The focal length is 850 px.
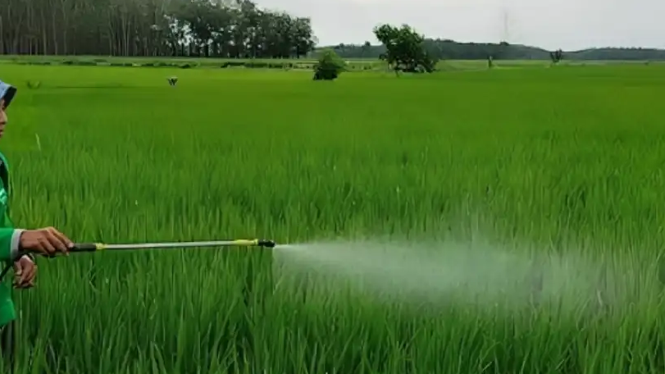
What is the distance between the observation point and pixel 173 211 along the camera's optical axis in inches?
151

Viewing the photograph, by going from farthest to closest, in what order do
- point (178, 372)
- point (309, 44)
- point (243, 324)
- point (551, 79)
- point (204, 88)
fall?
point (309, 44) > point (551, 79) > point (204, 88) > point (243, 324) > point (178, 372)

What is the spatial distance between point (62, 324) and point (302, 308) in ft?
2.17

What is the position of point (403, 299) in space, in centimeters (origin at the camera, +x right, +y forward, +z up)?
(21, 256, -34)

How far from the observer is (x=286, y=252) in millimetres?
3097

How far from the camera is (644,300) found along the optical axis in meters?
2.59

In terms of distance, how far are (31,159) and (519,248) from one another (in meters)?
3.89

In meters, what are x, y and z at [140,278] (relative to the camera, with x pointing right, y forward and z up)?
(-0.61, 2.66, -0.29)

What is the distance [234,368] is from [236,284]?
1.82 ft

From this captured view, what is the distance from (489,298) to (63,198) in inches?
97.3

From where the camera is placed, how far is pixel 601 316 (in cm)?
245

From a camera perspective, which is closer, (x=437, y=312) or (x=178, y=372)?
(x=178, y=372)

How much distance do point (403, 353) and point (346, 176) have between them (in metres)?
3.18

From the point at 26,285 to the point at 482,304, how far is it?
128cm

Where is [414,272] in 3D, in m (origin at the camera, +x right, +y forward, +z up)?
(0.28, 2.93, -0.29)

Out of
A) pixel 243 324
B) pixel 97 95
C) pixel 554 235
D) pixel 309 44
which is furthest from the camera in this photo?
pixel 309 44

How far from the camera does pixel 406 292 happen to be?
8.75 ft

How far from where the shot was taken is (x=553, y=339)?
2.19 meters

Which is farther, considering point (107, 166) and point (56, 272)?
point (107, 166)

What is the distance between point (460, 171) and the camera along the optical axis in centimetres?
543

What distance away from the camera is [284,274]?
278cm

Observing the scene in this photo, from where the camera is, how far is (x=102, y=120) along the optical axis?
31.3ft

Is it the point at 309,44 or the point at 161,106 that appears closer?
the point at 161,106
